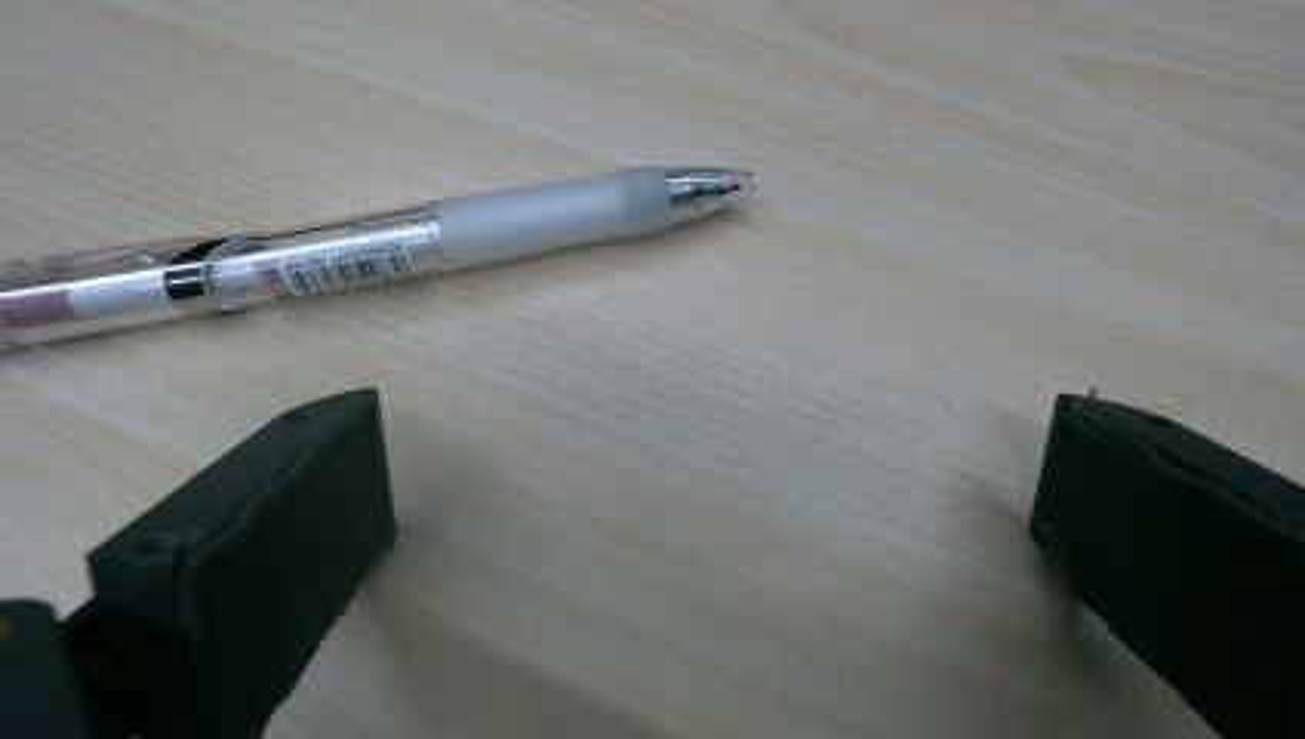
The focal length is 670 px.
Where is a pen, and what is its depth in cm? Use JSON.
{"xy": [84, 294], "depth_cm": 10.9}
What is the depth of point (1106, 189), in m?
0.129
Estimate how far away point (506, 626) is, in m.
0.095
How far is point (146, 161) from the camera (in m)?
0.133
